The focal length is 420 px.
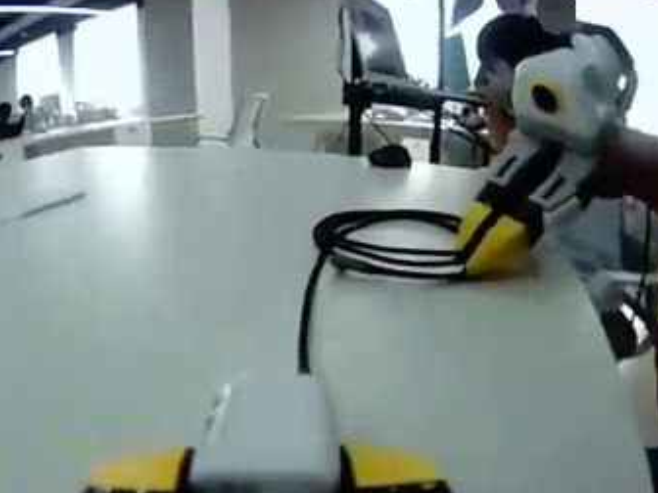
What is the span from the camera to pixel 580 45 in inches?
9.71

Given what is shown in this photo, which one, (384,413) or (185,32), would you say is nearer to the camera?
(384,413)

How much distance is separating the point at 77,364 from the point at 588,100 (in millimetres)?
355

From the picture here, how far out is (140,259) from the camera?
303 millimetres

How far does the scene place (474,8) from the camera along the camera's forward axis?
4.463 ft

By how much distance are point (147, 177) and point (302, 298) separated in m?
0.475

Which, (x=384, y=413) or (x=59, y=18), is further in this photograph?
(x=59, y=18)

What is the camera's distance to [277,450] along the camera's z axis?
0.088m

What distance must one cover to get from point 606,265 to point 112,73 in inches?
234.54

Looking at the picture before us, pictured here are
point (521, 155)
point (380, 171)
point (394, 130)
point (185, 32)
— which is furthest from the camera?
point (185, 32)

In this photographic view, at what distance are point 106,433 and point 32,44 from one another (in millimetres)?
7651

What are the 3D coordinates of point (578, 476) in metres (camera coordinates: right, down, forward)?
(0.100, 0.084, 0.121)

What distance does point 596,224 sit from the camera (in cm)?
86.5

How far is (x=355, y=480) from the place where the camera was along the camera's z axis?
8.7 cm

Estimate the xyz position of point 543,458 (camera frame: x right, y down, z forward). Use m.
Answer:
(0.087, 0.079, 0.132)

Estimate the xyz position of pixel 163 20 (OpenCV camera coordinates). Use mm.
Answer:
(-1667, -2467, 3771)

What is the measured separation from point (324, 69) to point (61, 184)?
4638 mm

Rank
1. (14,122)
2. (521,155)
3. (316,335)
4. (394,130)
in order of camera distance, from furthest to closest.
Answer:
(14,122)
(394,130)
(521,155)
(316,335)

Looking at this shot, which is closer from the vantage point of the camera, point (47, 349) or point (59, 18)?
point (47, 349)

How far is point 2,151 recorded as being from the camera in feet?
6.121

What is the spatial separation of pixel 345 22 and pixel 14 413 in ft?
3.064

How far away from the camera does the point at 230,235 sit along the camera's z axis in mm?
359

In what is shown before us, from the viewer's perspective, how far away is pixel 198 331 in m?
0.211
